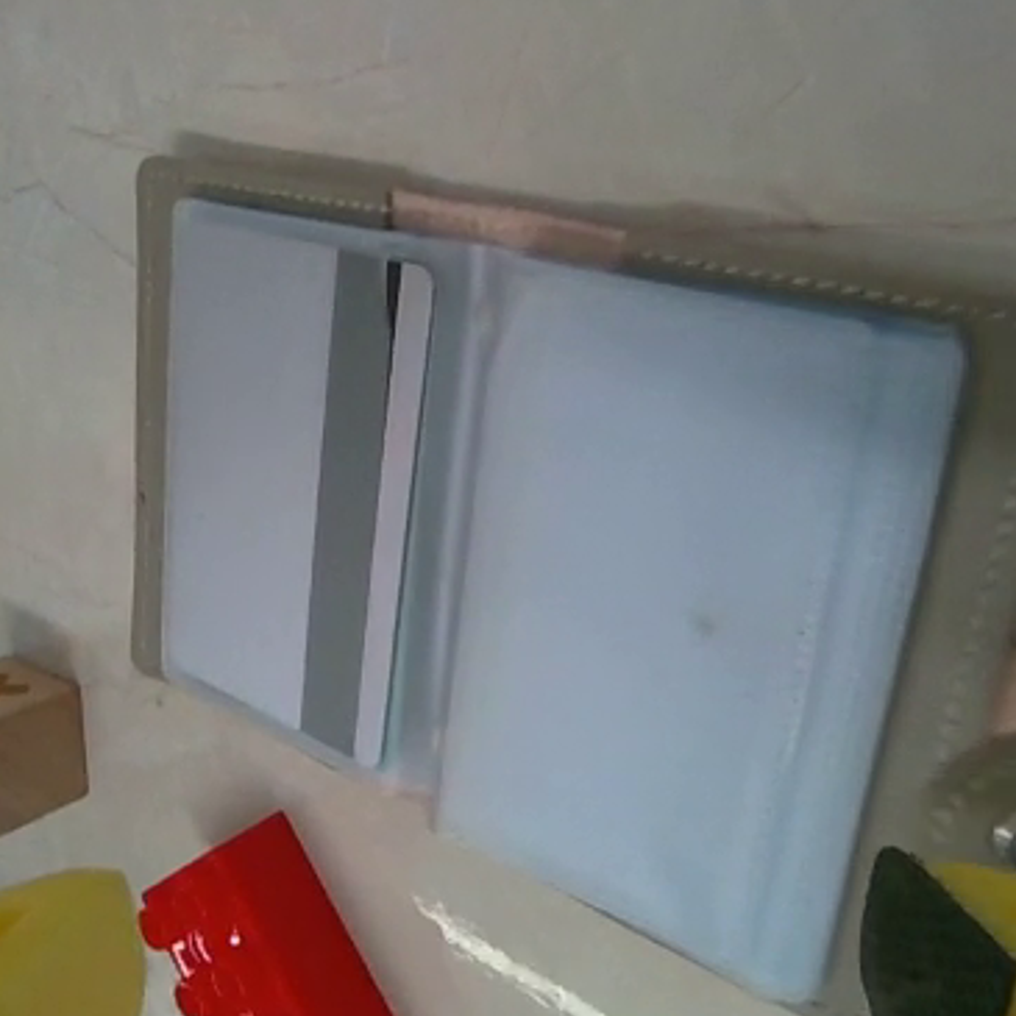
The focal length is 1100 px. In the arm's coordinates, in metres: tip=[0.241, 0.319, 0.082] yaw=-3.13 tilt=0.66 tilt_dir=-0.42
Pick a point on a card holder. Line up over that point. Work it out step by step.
Card holder: at (727, 619)
Where the gripper would land: (778, 699)
Gap right in the picture ≈ -0.007 m
Gap up in the picture ≈ 0.009 m
Picture right, in the arm's axes = (cos(yaw), sin(yaw)) = (cos(-3.13), sin(-3.13)) = (-1.000, -0.012)
Picture up, in the arm's axes = (-sin(yaw), cos(yaw)) = (0.012, -1.000)
Move = gap right * picture right + gap up * picture up = -0.007 * (-1.000, -0.012) + 0.009 * (0.012, -1.000) = (0.007, -0.009) m
Target = tip + move = (0.241, 0.319) + (0.007, -0.009) = (0.248, 0.310) m
Length of the move = sqrt(0.007^2 + (-0.009)^2) = 0.011 m
Already lined up (within 0.02 m)? 0.011 < 0.02, so yes
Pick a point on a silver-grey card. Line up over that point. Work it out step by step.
Silver-grey card: at (282, 508)
Where the gripper would land: (778, 699)
Gap right in the picture ≈ -0.090 m
Gap up in the picture ≈ 0.016 m
Picture right, in the arm's axes = (cos(yaw), sin(yaw)) = (cos(-3.13), sin(-3.13)) = (-1.000, -0.012)
Picture up, in the arm's axes = (-sin(yaw), cos(yaw)) = (0.012, -1.000)
Move = gap right * picture right + gap up * picture up = -0.090 * (-1.000, -0.012) + 0.016 * (0.012, -1.000) = (0.090, -0.015) m
Target = tip + move = (0.241, 0.319) + (0.090, -0.015) = (0.331, 0.304) m
Length of the move = sqrt(0.090^2 + (-0.015)^2) = 0.091 m
Already lined up (within 0.02 m)? 0.091 >= 0.02, so no
